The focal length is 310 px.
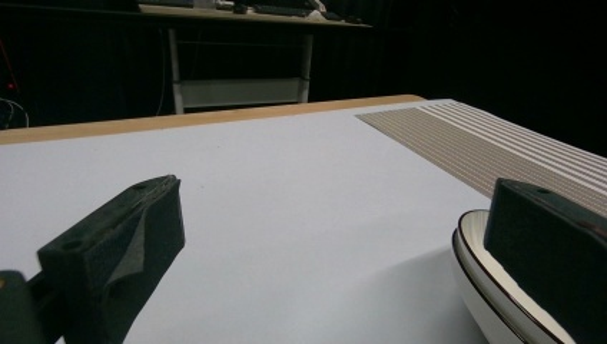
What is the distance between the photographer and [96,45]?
1338mm

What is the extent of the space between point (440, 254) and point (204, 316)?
0.196 meters

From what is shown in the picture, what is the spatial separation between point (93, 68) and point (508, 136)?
159.6 cm

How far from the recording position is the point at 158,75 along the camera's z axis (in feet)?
5.128

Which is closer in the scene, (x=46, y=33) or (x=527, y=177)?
(x=527, y=177)

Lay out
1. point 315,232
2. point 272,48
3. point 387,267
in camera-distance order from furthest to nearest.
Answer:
point 272,48
point 315,232
point 387,267

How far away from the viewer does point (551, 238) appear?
70 mm

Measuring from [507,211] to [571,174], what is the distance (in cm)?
46.0

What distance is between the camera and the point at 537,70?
2.621 ft

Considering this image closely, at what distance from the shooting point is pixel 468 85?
1.014 meters

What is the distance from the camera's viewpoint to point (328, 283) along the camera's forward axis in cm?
22.9

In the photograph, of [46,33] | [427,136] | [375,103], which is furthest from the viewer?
[46,33]

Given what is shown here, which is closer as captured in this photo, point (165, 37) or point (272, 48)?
point (165, 37)

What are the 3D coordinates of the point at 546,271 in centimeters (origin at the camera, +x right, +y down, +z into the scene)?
(5.6, 2.3, 7.1)

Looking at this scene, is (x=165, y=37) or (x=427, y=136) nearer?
(x=427, y=136)

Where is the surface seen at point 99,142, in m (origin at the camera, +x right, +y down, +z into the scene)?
(-0.250, -0.036, 0.377)

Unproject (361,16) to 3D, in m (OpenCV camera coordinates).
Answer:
(0.271, -0.731, 1.452)

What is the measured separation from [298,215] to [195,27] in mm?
984

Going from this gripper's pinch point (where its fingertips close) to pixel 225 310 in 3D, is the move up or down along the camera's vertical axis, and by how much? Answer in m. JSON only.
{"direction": "down", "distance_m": 0.082}

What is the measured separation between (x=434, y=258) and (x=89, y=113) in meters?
1.687

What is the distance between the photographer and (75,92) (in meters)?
1.422

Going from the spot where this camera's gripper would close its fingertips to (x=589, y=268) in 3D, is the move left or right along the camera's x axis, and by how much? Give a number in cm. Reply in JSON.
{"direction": "right", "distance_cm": 4.8}

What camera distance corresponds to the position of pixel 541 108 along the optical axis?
790 mm

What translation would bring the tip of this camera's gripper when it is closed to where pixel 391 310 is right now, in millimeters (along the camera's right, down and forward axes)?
(51, 88, 100)

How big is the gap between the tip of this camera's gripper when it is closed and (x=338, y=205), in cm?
20.3

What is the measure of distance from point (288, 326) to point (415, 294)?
9.8 cm

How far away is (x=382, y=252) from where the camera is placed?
0.261 m
